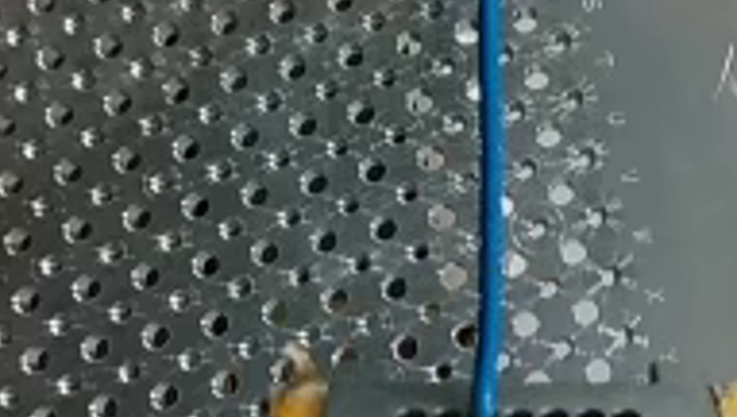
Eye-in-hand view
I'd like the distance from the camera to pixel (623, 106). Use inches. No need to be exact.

about 15 inches

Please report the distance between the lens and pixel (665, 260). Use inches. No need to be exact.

about 14 inches

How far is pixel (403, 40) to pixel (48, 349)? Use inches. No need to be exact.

about 6 inches

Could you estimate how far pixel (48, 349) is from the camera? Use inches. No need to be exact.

about 15 inches

